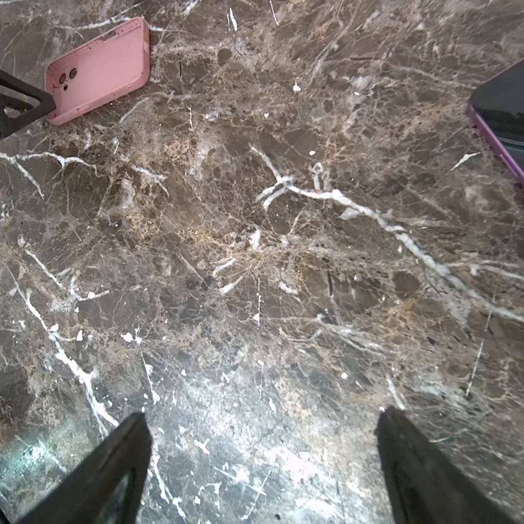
* **gripper move to the phone case near <487, 133> (L/R, U/D, F/B):** right by 0.141m, up by 0.071m, forward by 0.133m
